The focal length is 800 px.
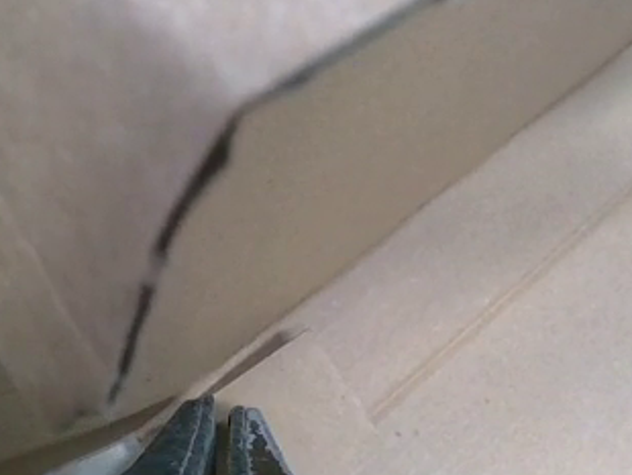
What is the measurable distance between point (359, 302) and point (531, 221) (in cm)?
5.1

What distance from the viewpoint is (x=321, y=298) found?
7.01 inches

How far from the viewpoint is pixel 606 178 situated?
21.0 centimetres

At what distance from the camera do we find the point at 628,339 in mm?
200

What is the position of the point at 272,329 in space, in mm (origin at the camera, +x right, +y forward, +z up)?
(-10, 171, -20)

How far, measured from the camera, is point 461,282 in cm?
19.0

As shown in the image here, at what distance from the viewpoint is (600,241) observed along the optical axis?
0.205 m

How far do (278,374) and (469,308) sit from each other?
0.166 ft

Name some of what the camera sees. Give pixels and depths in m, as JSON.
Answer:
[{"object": "box", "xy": [582, 392], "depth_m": 0.192}]

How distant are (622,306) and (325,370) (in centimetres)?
8.2

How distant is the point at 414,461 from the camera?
0.563 ft

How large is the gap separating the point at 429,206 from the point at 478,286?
0.87 inches

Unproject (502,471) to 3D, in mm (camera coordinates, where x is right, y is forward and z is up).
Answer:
(42, 178, -53)

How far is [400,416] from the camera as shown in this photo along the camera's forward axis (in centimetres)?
17.4

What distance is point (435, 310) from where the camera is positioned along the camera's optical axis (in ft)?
0.610
